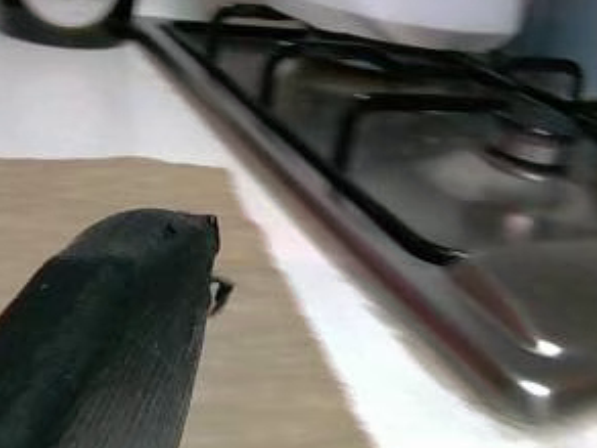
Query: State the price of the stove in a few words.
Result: Can't tell from the photo.
Query: Depth check: which is nearer the camera, point column 148, row 356 or point column 78, row 58?
Result: That would be point column 148, row 356.
Query: Distance of point column 78, row 314 from the lens?
Result: The camera is 71mm from point column 78, row 314.
Query: which one closer to camera, point column 518, row 408 or point column 520, row 174?
Result: It's point column 518, row 408.
Query: distance camera the gas hob @ column 516, row 189
Result: About 382mm from the camera.
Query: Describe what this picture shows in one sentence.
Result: A dark gripper finger reaches over a brown sheet on a white surface, beside a metallic gas hob with black grates.
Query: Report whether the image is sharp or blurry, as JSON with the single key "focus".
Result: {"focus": "blurry"}
